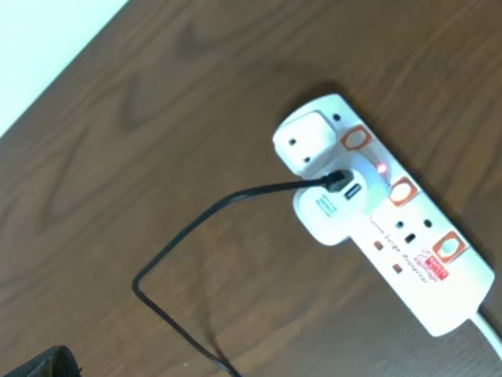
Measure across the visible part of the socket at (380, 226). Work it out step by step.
Actual size ≈ 20.5 cm
Endpoints: (287, 120), (464, 321)
Size in pixels = √((464 - 287)² + (321 - 120)²) = 268 px
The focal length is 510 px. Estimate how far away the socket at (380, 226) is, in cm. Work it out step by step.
Depth = focal length × actual size / size in pixels = 510 × 20.5 / 268 = 39.0 cm
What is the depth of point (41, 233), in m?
0.513
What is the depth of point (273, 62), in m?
0.447
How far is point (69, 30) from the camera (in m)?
0.477
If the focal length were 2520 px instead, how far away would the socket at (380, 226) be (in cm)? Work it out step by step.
Depth = focal length × actual size / size in pixels = 2520 × 20.5 / 268 = 192.8 cm
